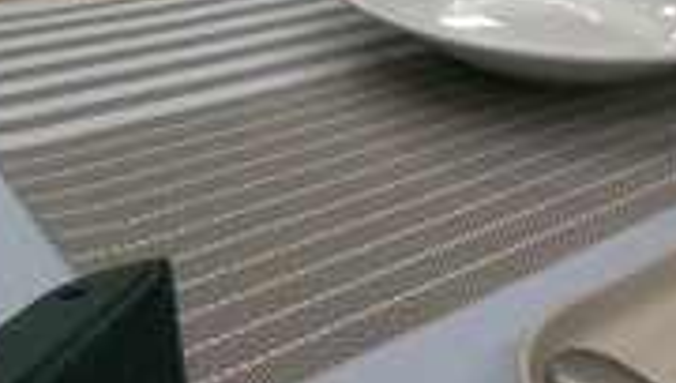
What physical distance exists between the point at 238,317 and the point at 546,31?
0.758ft

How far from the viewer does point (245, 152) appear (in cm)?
29.6

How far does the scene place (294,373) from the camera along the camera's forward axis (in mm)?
201

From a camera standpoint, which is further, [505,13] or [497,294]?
[505,13]

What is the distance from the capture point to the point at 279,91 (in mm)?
340

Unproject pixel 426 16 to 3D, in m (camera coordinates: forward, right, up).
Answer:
(0.380, 0.042, 0.079)

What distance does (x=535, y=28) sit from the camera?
38.5 cm

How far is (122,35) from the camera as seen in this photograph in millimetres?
391

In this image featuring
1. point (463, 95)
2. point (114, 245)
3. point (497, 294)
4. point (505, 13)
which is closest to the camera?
point (497, 294)

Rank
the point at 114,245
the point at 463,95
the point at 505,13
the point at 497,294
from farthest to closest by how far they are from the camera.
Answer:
the point at 505,13
the point at 463,95
the point at 114,245
the point at 497,294

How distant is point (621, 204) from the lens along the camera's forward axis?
0.262m

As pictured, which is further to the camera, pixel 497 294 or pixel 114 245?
pixel 114 245

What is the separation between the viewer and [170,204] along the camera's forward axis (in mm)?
268

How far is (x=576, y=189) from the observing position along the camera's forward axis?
0.270 m

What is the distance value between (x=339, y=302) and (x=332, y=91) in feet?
0.437

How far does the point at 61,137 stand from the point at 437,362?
169mm

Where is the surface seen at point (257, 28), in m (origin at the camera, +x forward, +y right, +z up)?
(0.399, -0.035, 0.074)

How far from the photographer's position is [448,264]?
0.236 meters

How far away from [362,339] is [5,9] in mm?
284

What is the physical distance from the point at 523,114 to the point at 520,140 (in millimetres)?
22

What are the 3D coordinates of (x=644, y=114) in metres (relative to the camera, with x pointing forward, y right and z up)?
(0.320, 0.124, 0.032)

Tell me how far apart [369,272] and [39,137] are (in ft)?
0.452

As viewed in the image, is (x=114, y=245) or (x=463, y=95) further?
(x=463, y=95)
